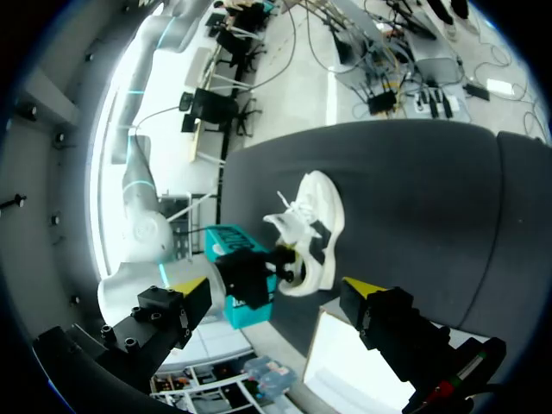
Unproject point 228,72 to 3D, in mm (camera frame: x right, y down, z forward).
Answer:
(-1011, -2932, 2878)

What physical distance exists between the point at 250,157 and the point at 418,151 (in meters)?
0.660

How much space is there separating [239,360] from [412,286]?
10.635 ft

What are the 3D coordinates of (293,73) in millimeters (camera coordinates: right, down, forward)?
(189, -1610, 1664)

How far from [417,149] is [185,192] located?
326.8 cm

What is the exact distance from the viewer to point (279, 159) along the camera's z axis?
23.31 inches

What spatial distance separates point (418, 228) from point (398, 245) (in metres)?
0.052

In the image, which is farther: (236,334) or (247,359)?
(236,334)

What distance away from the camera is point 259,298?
0.969 ft

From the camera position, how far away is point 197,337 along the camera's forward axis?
242.2cm

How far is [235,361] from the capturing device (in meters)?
2.233

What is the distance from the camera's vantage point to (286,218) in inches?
14.72

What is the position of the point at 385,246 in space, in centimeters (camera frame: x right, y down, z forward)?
(20.7, 6.5, 30.3)

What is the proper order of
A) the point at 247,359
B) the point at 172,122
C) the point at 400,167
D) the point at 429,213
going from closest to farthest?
the point at 429,213
the point at 400,167
the point at 247,359
the point at 172,122

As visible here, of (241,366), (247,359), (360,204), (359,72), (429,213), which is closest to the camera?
(429,213)

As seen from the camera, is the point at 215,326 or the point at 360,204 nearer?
the point at 360,204

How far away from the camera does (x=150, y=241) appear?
0.222m

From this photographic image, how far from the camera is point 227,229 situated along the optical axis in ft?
2.618

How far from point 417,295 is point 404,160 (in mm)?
250

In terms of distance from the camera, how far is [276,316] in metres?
0.607

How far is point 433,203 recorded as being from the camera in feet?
0.735

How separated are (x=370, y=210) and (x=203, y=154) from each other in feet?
8.897

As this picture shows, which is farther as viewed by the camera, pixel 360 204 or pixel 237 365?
pixel 237 365
